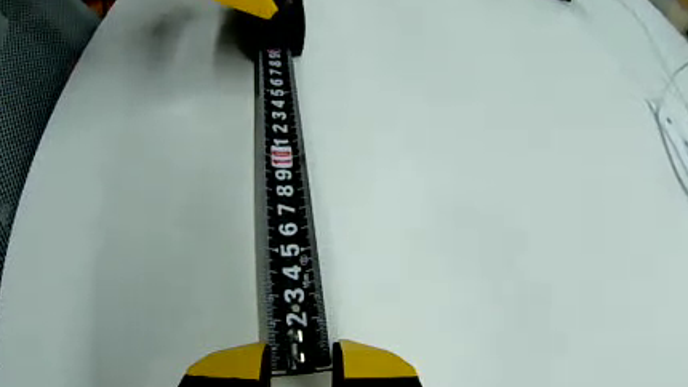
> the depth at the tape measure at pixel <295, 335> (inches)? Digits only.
4.6
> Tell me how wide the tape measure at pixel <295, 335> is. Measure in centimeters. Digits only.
2.5
